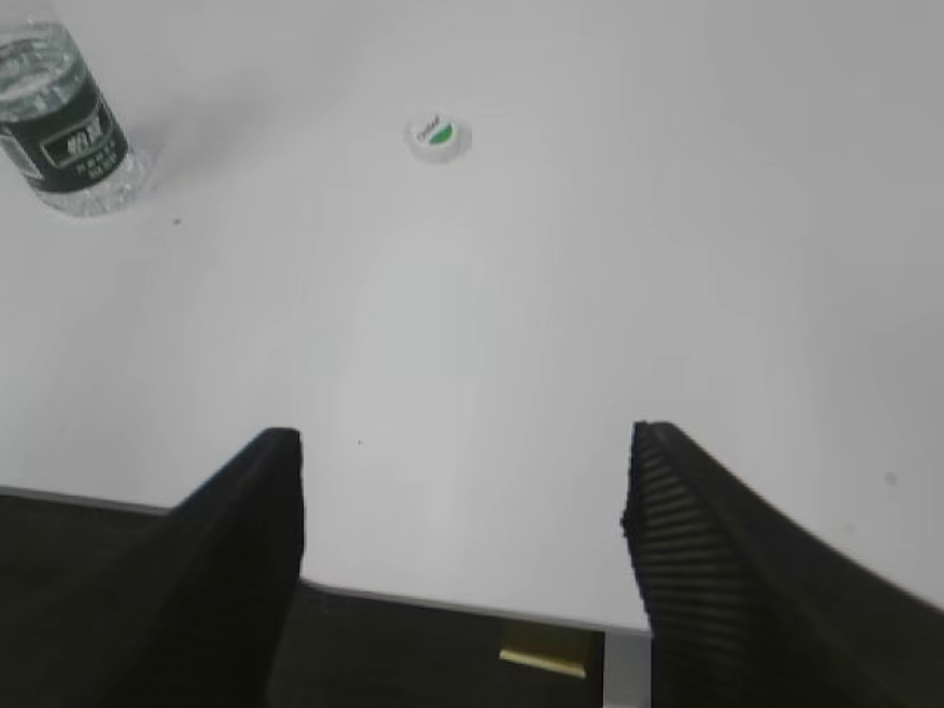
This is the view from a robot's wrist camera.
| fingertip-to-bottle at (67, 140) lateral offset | 19.1 centimetres left |
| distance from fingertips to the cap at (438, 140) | 31.3 centimetres |
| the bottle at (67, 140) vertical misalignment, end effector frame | 0.8 centimetres up |
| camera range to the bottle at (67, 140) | 35.6 centimetres |
